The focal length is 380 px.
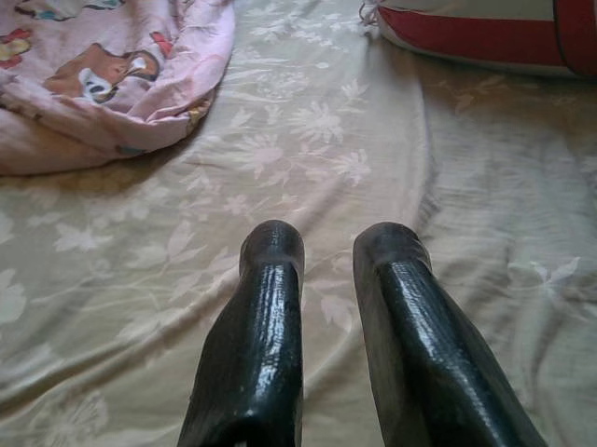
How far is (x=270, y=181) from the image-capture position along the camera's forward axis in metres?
0.479

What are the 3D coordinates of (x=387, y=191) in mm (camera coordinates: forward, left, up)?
(466, -108, 40)

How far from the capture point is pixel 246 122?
55.2 cm

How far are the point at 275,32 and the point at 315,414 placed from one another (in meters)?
0.679

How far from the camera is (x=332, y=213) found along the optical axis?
0.444 metres

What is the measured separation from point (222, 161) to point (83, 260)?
0.202m

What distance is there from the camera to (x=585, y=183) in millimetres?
484

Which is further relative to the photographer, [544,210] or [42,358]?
[544,210]

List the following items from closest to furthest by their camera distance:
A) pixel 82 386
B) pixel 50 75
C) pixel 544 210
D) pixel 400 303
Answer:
pixel 400 303
pixel 82 386
pixel 544 210
pixel 50 75

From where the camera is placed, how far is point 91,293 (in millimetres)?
376

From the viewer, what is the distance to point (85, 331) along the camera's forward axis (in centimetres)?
35.2

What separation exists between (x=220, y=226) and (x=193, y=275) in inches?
2.65

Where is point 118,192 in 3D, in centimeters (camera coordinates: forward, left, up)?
(45.9, 22.2, 3.9)

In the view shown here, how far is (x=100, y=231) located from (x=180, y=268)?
10.9 cm

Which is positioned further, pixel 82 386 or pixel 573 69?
pixel 573 69

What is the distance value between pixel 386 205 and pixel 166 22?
526 millimetres

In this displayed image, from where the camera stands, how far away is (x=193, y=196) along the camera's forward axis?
1.507ft

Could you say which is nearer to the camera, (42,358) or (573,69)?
(42,358)

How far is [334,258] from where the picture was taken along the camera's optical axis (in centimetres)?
40.3

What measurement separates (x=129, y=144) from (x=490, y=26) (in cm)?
55.1

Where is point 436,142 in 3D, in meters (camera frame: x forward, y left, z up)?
(0.532, -0.193, 0.116)

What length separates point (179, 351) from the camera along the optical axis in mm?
342

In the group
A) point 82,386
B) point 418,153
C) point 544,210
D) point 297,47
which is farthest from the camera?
point 297,47
